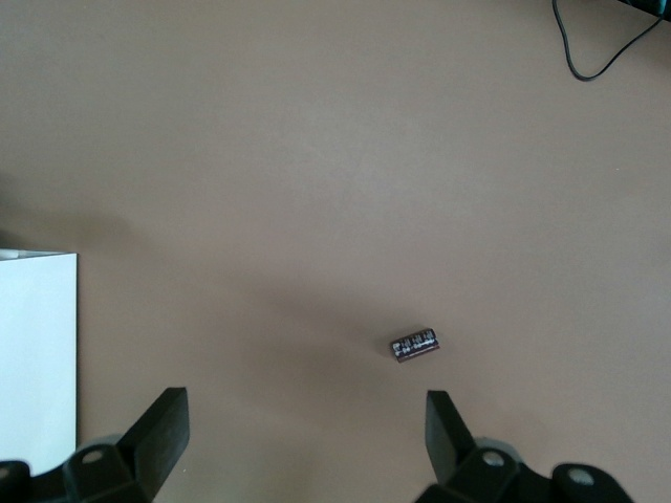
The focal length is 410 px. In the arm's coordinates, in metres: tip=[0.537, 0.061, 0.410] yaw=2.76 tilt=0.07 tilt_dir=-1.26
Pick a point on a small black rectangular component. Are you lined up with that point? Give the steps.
Small black rectangular component: at (423, 341)
Going straight down, the gripper lands at: (340, 276)
Gap right in the picture: about 0.113 m
Gap up in the picture: about -0.087 m
Picture right, in the arm's axes = (cos(yaw), sin(yaw)) = (cos(2.76), sin(2.76)) = (-0.928, 0.372)
Picture up, in the arm's axes = (-sin(yaw), cos(yaw)) = (-0.372, -0.928)
Move = gap right * picture right + gap up * picture up = 0.113 * (-0.928, 0.372) + (-0.087) * (-0.372, -0.928) = (-0.073, 0.123) m
Target = tip + move = (0.537, 0.061) + (-0.073, 0.123) = (0.464, 0.184) m
Length of the move = sqrt((-0.073)^2 + 0.123^2) = 0.143 m
Lined up (within 0.02 m)? 0.143 >= 0.02, so no
